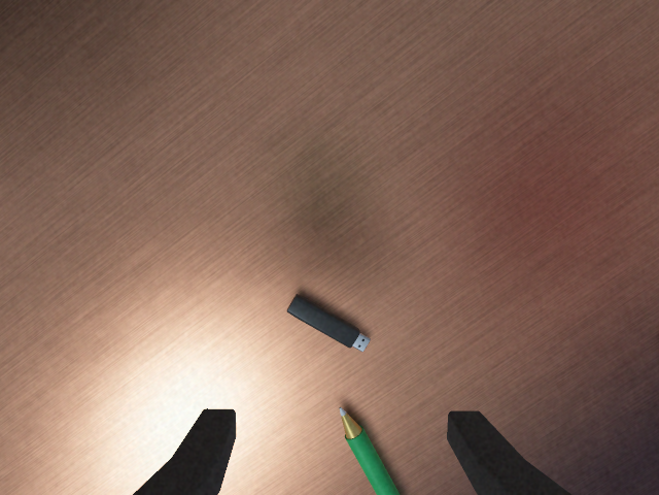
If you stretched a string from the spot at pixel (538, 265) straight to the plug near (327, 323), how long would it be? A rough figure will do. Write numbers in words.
eleven centimetres
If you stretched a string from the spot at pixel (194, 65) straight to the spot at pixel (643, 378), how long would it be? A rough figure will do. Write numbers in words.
twenty-eight centimetres
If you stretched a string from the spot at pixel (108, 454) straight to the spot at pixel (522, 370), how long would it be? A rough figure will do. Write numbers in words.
twenty-two centimetres
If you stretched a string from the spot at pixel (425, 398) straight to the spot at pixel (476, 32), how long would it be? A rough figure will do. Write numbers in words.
eighteen centimetres
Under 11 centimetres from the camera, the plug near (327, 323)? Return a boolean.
false
